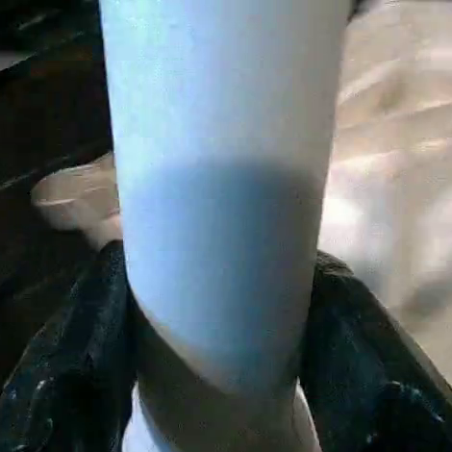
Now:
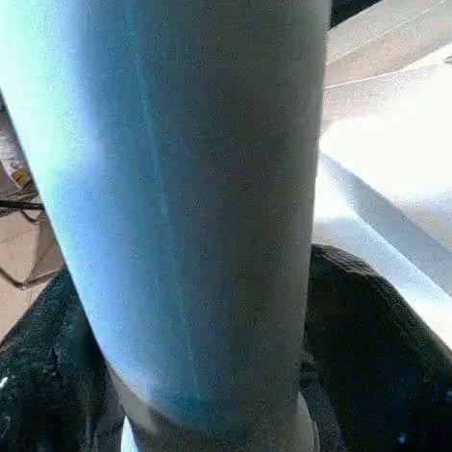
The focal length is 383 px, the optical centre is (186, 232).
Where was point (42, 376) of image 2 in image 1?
on the gripper
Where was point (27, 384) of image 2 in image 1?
on the gripper
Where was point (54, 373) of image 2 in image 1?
on the gripper
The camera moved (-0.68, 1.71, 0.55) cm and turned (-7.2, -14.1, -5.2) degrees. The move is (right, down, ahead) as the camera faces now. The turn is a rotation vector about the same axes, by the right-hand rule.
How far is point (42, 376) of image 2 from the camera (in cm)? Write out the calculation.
Match in image 1: it moves with the camera, so can't triangulate
Estimated depth: about 6.0 cm
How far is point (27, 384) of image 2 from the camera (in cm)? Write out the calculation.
Match in image 1: it moves with the camera, so can't triangulate
Estimated depth: about 5.9 cm
